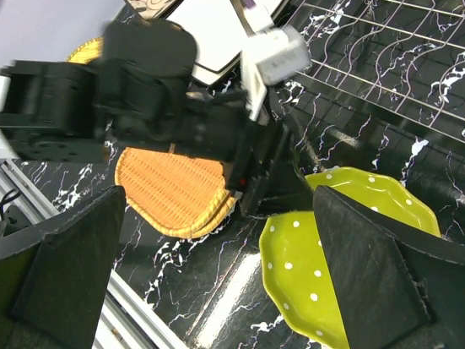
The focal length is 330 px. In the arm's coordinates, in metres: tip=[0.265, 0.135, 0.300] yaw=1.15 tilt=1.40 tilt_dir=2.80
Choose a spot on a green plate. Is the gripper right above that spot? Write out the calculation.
Green plate: at (297, 281)
Where the gripper would land: (323, 278)
Offset right in the image ≈ -0.028 m
Offset up in the image ≈ -0.004 m
Image right, in the arm's axes = (cos(yaw), sin(yaw)) = (cos(1.15), sin(1.15)) = (0.408, 0.913)
Image up, in the arm's axes = (-sin(yaw), cos(yaw)) = (-0.913, 0.408)
Move = offset right * image right + offset up * image up = -0.028 * (0.408, 0.913) + (-0.004) * (-0.913, 0.408) = (-0.008, -0.027) m
New position = tip + move = (0.265, 0.135) + (-0.008, -0.027) = (0.257, 0.108) m
Distance to move = sqrt((-0.008)^2 + (-0.027)^2) = 0.028 m
Lined up (within 0.02 m)? 0.028 >= 0.02, so no
